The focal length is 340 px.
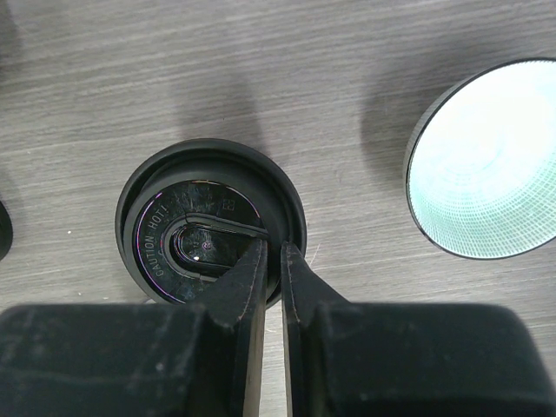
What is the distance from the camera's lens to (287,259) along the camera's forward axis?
0.380 feet

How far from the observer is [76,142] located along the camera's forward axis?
9.30 inches

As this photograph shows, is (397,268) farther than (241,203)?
Yes

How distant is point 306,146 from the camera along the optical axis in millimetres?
238

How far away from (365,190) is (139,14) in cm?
18.8

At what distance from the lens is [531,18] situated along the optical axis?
0.208 metres

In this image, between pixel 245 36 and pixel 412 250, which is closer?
pixel 245 36

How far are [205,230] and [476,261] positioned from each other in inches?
9.16

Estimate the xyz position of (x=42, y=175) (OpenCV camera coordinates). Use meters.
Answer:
(-0.173, -0.024, 0.245)

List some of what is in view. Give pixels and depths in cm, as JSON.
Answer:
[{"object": "black lid", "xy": [175, 218], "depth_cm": 14.4}, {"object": "pale mint bowl", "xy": [487, 161], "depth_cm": 22.3}]

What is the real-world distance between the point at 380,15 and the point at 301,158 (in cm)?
10.1

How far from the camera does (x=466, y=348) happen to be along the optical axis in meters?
0.032

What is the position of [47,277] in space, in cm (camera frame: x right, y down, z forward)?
(-19.2, 5.8, 27.9)

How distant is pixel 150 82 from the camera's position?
0.221m

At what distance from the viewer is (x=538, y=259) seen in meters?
0.273

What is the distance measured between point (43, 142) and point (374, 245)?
0.254 metres

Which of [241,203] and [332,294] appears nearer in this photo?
[332,294]

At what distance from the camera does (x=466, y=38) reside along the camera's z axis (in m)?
0.212
